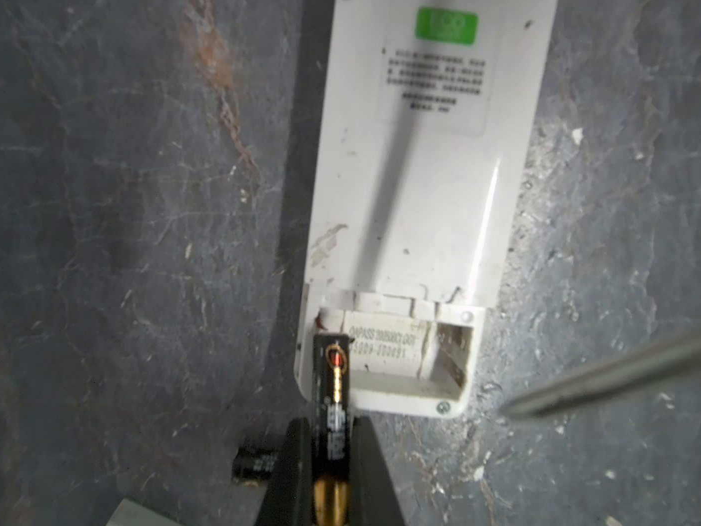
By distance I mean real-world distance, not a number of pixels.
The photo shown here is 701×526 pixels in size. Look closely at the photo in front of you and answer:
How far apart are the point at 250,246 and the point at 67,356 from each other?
0.233 feet

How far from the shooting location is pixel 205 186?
101 millimetres

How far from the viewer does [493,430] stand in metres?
0.122

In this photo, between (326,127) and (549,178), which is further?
(549,178)

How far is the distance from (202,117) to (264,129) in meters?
0.019

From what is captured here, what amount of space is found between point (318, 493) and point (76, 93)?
0.124 m

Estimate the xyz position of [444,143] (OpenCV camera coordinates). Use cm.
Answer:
(2.5, -3.0, 8.9)

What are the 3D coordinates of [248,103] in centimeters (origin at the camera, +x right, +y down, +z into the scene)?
(-3.1, -4.5, 9.8)

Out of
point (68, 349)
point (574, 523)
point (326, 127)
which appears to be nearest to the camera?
point (326, 127)

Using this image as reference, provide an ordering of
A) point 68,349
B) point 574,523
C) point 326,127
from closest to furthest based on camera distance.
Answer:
point 326,127
point 68,349
point 574,523

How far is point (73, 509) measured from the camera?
0.117 m

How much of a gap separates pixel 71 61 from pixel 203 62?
3.9 cm

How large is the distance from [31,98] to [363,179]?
10.2cm

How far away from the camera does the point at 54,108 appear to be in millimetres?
93

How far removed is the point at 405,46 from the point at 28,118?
0.112 meters

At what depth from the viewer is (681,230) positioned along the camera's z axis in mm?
115

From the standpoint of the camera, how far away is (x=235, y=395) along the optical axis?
114 mm

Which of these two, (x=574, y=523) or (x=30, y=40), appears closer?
(x=30, y=40)

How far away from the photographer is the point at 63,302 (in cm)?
10.4

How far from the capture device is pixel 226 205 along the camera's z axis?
0.336 feet

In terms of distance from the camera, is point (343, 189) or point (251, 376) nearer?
point (343, 189)

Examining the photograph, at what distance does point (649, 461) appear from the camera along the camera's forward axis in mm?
129

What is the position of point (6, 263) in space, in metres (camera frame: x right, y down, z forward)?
(-0.110, 0.000, 0.100)
